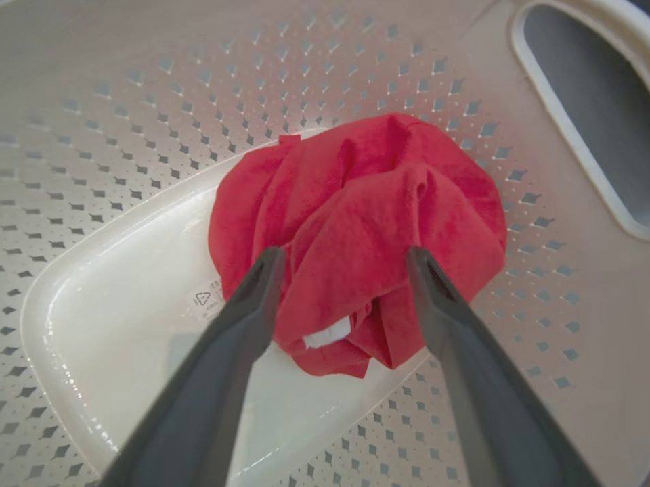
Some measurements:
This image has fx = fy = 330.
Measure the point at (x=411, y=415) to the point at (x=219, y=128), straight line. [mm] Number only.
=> 193
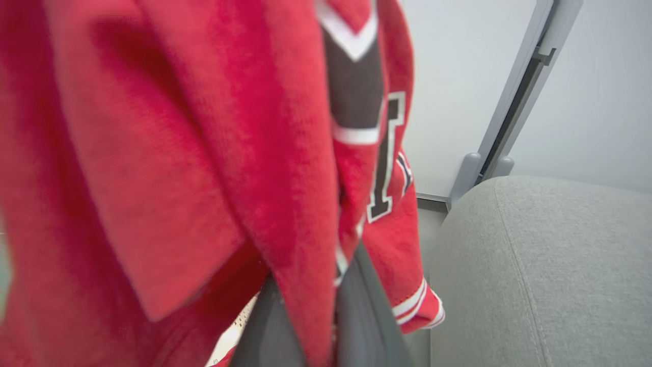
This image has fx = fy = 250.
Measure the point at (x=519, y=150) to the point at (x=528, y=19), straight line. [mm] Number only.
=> 297
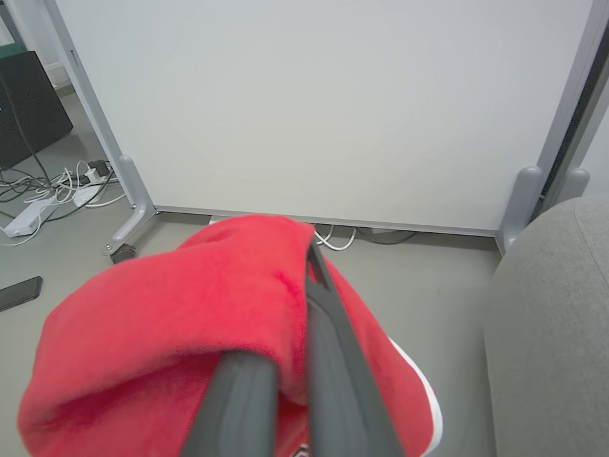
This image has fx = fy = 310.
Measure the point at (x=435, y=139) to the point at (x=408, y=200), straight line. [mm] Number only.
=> 148
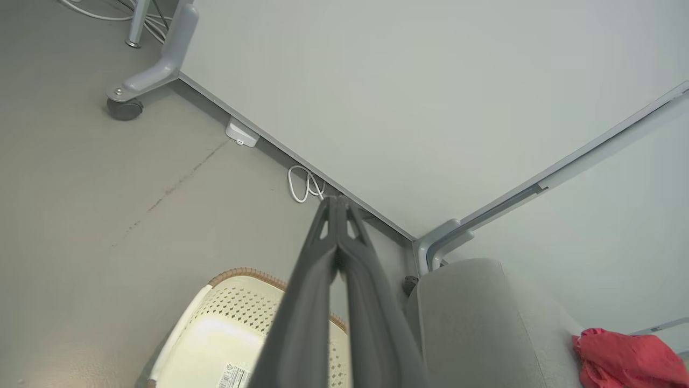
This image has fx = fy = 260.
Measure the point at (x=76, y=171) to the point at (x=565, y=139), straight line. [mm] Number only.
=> 1087
